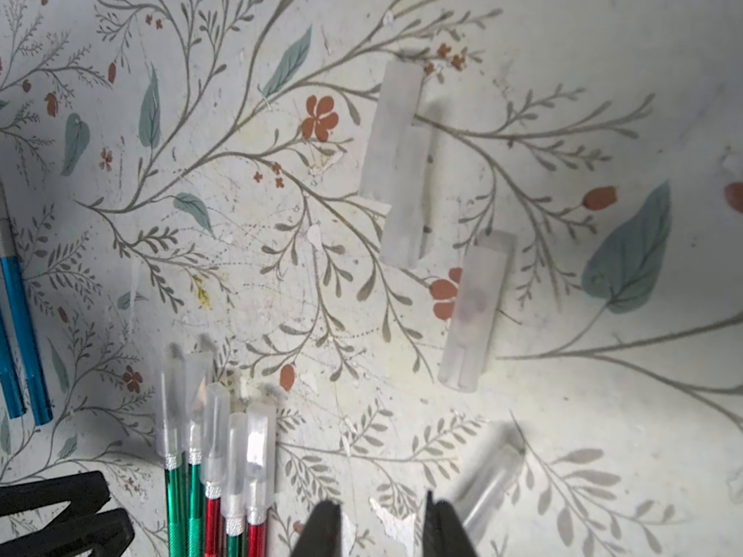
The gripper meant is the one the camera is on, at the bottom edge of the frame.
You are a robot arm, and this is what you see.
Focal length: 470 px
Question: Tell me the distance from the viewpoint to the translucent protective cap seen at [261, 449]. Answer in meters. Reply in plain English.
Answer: The translucent protective cap seen at [261, 449] appears at a camera distance of 0.187m.

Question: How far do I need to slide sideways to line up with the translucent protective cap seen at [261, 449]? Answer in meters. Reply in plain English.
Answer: Centering the tool tip on the translucent protective cap seen at [261, 449] calls for a sideways translation of 0.051m left.

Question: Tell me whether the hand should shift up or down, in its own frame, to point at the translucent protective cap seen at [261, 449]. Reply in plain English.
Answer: In the tool frame, pointing straight at the translucent protective cap seen at [261, 449] requires the gripper to move down.

